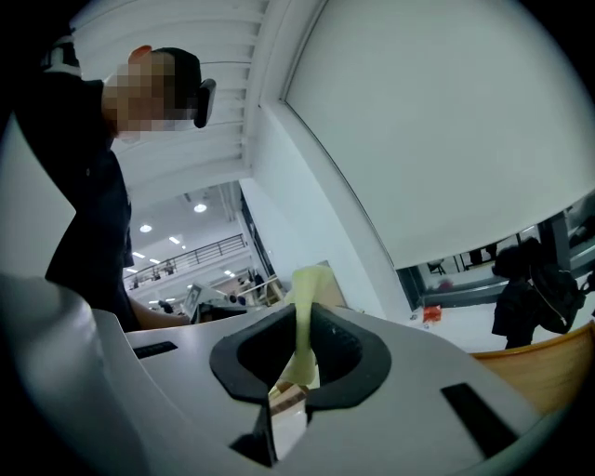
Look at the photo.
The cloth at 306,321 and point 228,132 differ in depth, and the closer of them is the cloth at 306,321.
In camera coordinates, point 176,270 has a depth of 5.21 meters.
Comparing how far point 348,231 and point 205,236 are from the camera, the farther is point 205,236.
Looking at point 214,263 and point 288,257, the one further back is point 214,263.
